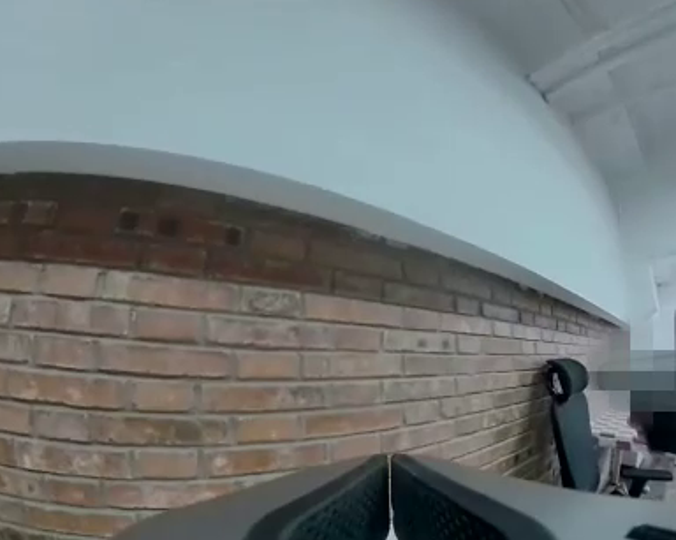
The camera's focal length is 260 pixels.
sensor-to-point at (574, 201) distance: 1055 mm.
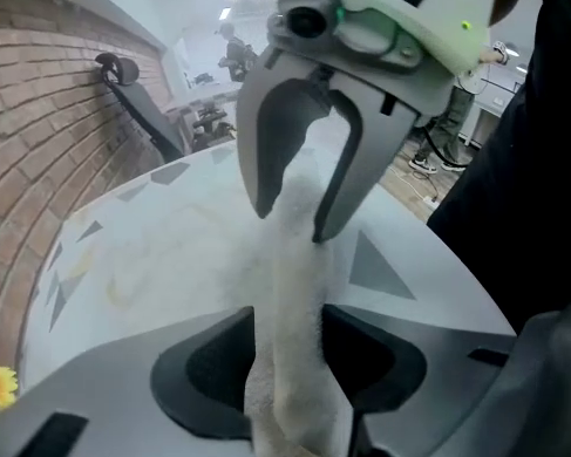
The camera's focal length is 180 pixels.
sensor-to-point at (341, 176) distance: 91 mm.
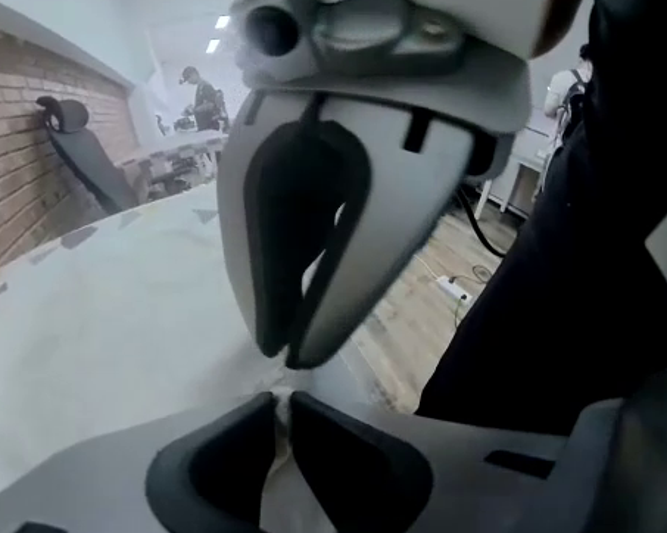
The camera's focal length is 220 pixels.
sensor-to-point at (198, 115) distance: 2087 mm.
